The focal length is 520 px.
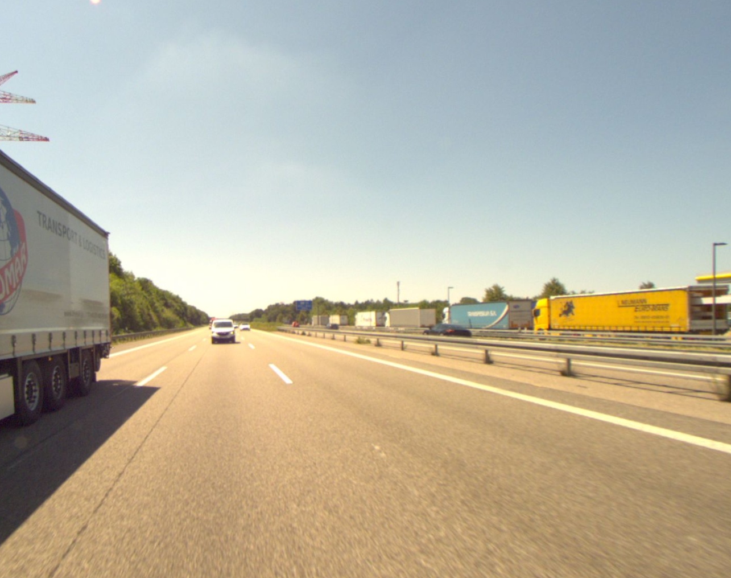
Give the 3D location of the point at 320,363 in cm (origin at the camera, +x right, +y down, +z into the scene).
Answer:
(-173, 268, 1879)

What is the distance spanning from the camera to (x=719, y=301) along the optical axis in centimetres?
3865

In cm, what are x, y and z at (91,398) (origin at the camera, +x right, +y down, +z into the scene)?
(-612, 244, 1039)

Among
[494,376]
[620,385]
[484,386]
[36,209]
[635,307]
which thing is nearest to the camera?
[36,209]

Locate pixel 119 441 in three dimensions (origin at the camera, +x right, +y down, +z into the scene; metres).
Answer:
(-3.45, 2.15, 6.59)

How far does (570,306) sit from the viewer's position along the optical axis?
166ft

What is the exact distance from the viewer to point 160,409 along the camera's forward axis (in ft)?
30.3

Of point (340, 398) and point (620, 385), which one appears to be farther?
point (620, 385)

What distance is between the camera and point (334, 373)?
15532 millimetres

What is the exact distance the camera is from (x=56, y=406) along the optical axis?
7.97m

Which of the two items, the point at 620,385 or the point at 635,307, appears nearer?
the point at 620,385

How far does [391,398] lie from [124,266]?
72732mm

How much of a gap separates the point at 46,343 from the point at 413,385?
8194 mm

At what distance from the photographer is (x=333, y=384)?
42.2 ft

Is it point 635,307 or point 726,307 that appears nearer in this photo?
point 726,307

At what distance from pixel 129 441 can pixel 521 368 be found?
13065 mm

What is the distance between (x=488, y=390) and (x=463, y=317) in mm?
59059

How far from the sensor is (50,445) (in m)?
6.22

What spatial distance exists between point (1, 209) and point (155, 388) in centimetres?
694

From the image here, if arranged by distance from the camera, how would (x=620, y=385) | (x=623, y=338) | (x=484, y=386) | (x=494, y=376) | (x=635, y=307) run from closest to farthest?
1. (x=484, y=386)
2. (x=620, y=385)
3. (x=494, y=376)
4. (x=623, y=338)
5. (x=635, y=307)

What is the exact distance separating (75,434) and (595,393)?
9.99 meters

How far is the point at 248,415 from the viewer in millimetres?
8693

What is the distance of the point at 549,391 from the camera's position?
38.8 feet
